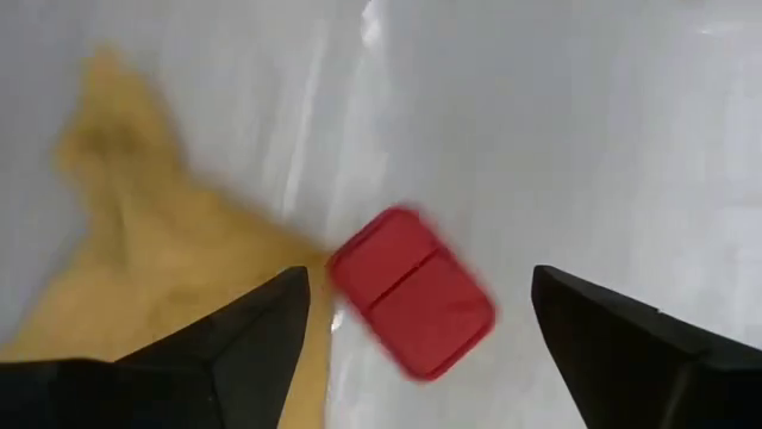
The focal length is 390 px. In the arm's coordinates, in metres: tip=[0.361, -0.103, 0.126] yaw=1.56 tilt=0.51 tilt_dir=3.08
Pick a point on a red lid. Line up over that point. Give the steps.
Red lid: pixel (417, 296)
Going straight down, the gripper lands at: (410, 280)
Error right in the picture ≈ 0.003 m
Error up in the picture ≈ -0.006 m
Picture right, in the arm's axes = (cos(yaw), sin(yaw)) = (cos(1.56), sin(1.56)) = (0.011, 1.000)
Picture up, in the arm's axes = (-sin(yaw), cos(yaw)) = (-1.000, 0.011)
Move = error right × picture right + error up × picture up = 0.003 × (0.011, 1.000) + (-0.006) × (-1.000, 0.011) = (0.006, 0.003) m
Goal = tip + move = (0.361, -0.103) + (0.006, 0.003) = (0.367, -0.100) m
Length of the move = √(0.006² + 0.003²) = 0.007 m
Lined up to begin with (within 0.02 m)? 0.007 < 0.02, so yes
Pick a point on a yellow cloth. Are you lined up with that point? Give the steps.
Yellow cloth: pixel (179, 250)
Going straight down, the gripper lands at: (410, 280)
Error right in the picture ≈ -0.118 m
Error up in the picture ≈ 0.015 m
Picture right, in the arm's axes = (cos(yaw), sin(yaw)) = (cos(1.56), sin(1.56)) = (0.011, 1.000)
Picture up, in the arm's axes = (-sin(yaw), cos(yaw)) = (-1.000, 0.011)
Move = error right × picture right + error up × picture up = -0.118 × (0.011, 1.000) + 0.015 × (-1.000, 0.011) = (-0.016, -0.118) m
Goal = tip + move = (0.361, -0.103) + (-0.016, -0.118) = (0.345, -0.221) m
Length of the move = √((-0.016)² + (-0.118)²) = 0.119 m
Lined up (within 0.02 m)? 0.119 ≥ 0.02, so no
